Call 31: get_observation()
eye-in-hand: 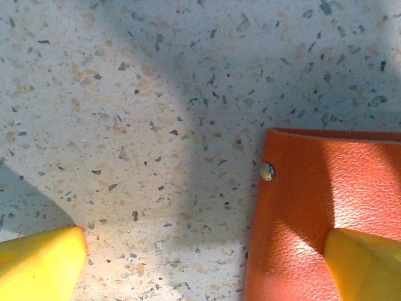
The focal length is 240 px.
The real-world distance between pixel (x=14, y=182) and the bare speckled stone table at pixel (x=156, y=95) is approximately 6 centimetres.
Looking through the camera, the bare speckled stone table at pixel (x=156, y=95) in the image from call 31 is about 8 centimetres away.
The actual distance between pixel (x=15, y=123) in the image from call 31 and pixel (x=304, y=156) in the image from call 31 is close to 10 centimetres.
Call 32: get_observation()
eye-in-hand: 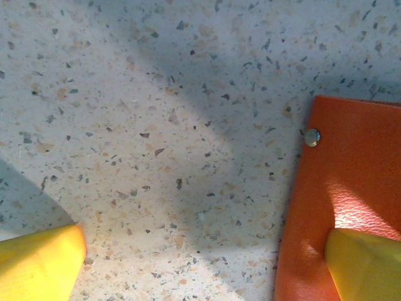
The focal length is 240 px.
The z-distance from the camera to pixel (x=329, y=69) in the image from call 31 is 8 centimetres.
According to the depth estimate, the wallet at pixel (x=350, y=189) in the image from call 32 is 8 centimetres from the camera.
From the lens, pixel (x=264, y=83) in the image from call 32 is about 8 centimetres away.
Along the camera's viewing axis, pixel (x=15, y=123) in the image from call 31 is 8 centimetres out.
